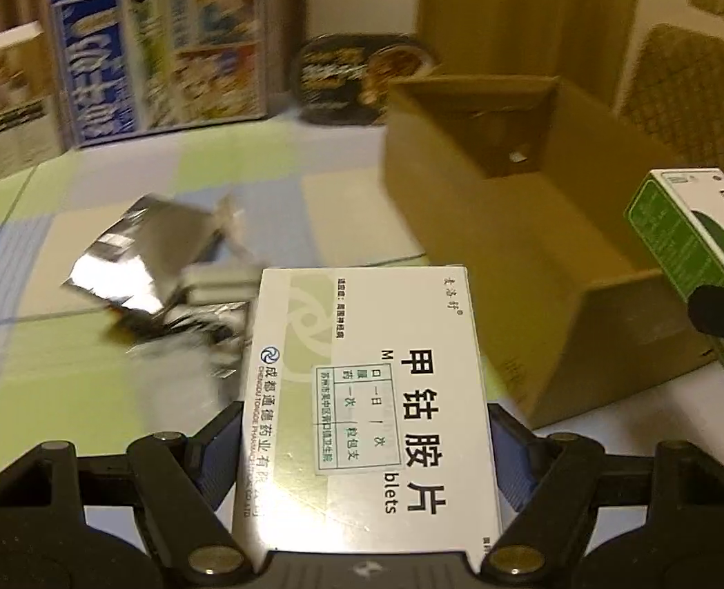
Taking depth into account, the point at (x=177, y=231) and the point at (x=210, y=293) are 78 millimeters apart.
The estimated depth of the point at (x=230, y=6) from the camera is 571 millimeters.
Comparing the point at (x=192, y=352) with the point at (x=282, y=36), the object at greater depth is the point at (x=282, y=36).
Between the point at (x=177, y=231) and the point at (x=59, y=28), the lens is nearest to the point at (x=177, y=231).
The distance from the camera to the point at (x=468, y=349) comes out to 147 millimeters.
